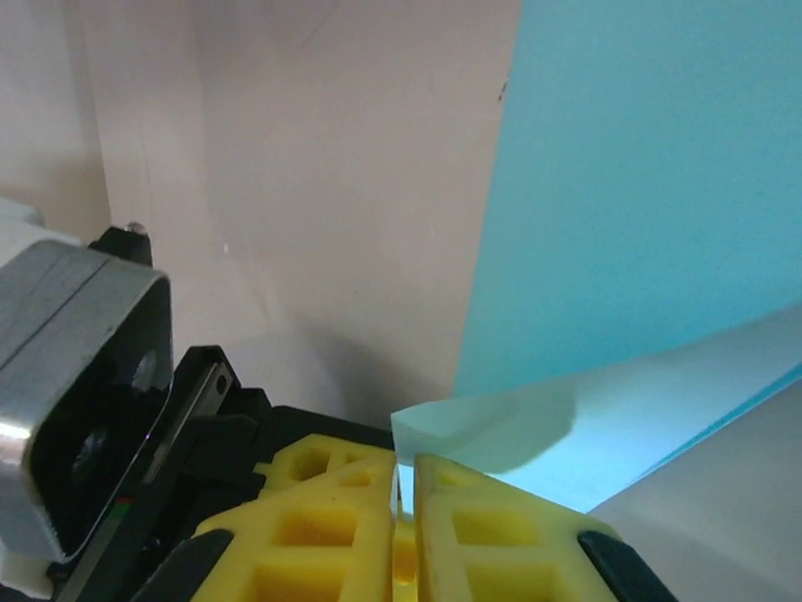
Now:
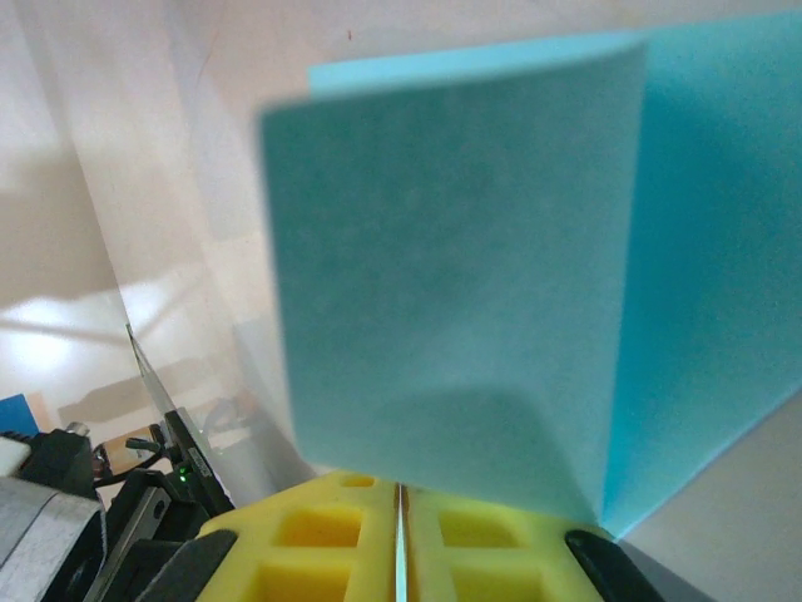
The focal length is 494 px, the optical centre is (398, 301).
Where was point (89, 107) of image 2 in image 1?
[138, 105]
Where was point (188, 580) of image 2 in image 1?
on the gripper
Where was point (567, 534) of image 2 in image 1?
on the gripper
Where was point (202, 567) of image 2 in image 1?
on the gripper
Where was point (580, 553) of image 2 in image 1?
on the gripper
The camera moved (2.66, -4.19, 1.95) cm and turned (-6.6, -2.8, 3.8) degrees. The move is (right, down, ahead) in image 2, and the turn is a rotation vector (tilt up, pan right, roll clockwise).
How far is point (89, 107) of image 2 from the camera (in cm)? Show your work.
Match in image 1: (138, 105)
Lens distortion: small
Corrected for the turn = (138, 105) rotated by (6.6, 2.8, -3.8) degrees = (141, 60)
Parallax in x = 141 - 89 = 52 px
Pixels from centre = 141 - 398 = -257 px
Depth = (focal length × move right - pixels from centre × move ahead) / parallax = (494 × 2.66 - (-257) × 1.95) / 52 = (1314.04 - (-501.15)) / 52 = 1815.19 / 52 = 34.9 cm
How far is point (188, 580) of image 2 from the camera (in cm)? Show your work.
Match in image 1: it moves with the camera, so can't triangulate
Depth ≈ 5.4 cm
